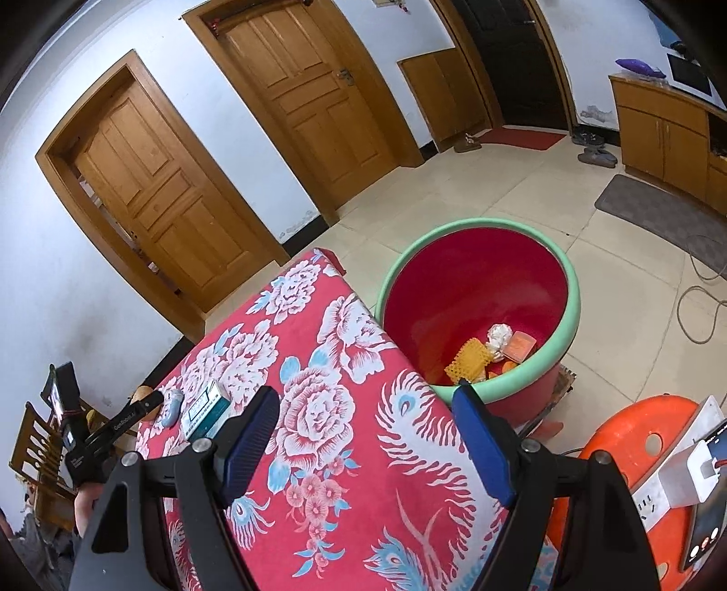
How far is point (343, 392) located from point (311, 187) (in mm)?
1807

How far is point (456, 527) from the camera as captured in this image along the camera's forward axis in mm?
138

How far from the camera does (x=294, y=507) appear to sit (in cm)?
19.7

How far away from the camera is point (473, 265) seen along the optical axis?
0.384 metres

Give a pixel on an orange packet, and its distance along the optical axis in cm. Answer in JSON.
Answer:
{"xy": [520, 345], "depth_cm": 41.2}

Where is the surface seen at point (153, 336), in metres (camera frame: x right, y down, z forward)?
(-1.568, 0.151, 1.640)

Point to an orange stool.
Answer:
(636, 446)

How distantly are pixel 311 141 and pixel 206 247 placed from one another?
1.114 m

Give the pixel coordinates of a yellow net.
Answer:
(470,363)

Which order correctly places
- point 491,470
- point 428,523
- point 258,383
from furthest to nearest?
1. point 258,383
2. point 428,523
3. point 491,470

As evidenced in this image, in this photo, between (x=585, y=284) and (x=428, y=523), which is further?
(x=585, y=284)

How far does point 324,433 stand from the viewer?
237mm

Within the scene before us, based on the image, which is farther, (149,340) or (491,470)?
(149,340)

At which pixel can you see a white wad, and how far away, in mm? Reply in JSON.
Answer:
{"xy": [498, 336], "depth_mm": 443}

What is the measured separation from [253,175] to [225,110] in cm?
50.0

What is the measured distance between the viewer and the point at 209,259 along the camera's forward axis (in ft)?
6.149

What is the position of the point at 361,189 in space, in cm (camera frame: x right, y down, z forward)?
(-2.6, -105.2, 214.7)

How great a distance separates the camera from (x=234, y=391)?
0.340 meters

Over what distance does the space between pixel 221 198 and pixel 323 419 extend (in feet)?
6.324

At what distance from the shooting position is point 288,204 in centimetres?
173.5

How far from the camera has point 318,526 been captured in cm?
17.7
